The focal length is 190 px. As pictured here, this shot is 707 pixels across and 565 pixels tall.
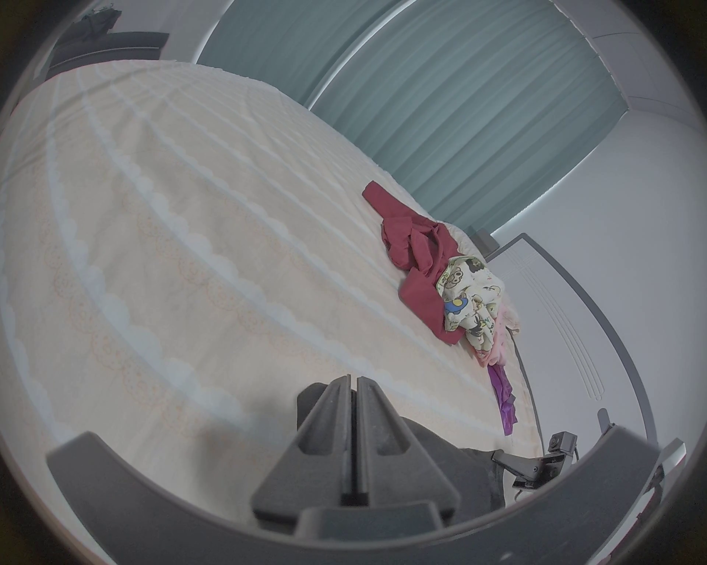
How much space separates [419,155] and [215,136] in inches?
55.94

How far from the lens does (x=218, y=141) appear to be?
0.20m

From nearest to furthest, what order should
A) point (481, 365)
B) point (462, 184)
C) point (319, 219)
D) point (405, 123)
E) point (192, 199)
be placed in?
point (192, 199)
point (319, 219)
point (481, 365)
point (405, 123)
point (462, 184)

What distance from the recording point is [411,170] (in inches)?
50.71

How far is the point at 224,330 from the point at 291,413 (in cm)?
6.9

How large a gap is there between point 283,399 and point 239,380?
0.03 meters

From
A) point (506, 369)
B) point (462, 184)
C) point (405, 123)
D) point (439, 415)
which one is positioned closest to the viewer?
point (439, 415)

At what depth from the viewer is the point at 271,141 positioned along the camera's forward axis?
12.05 inches

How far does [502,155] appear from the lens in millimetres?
1025

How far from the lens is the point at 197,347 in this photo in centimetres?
9.2

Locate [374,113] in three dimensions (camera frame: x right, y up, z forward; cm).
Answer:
(16.0, 121.5, 108.9)

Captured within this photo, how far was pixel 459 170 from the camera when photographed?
1201mm

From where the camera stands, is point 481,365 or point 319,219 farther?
point 481,365

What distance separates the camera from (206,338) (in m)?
0.10

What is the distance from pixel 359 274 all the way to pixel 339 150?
613mm

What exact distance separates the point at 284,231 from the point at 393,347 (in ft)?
0.57

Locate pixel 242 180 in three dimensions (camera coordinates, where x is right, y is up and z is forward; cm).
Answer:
(-13.2, 12.2, 19.3)

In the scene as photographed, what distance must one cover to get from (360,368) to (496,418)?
14.30 inches

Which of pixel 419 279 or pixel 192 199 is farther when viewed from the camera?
pixel 419 279

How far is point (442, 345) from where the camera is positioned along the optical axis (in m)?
0.28

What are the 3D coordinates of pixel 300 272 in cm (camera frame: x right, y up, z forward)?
(-5.0, 1.0, 17.9)

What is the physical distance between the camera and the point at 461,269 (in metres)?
0.32

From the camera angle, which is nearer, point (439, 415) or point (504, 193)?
point (439, 415)
